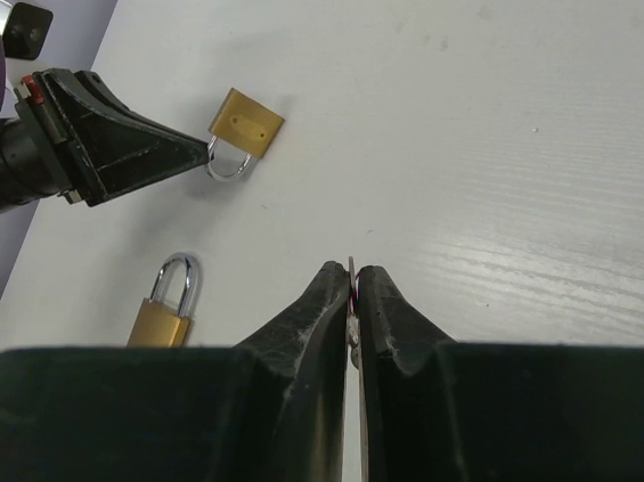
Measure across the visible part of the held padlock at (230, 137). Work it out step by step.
Physical size ≈ 4.6 cm
Edges: (211, 126), (262, 156)
Size in the image = √((262 - 211)² + (156 - 126)²) = 59 px
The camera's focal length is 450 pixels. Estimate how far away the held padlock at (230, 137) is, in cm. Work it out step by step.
Depth = focal length × physical size / size in the image = 450 × 4.6 / 59 = 35.1 cm
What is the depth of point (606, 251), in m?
0.209
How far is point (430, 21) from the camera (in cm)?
31.1
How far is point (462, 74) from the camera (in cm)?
28.4
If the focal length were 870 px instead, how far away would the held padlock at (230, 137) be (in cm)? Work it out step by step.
Depth = focal length × physical size / size in the image = 870 × 4.6 / 59 = 67.8 cm
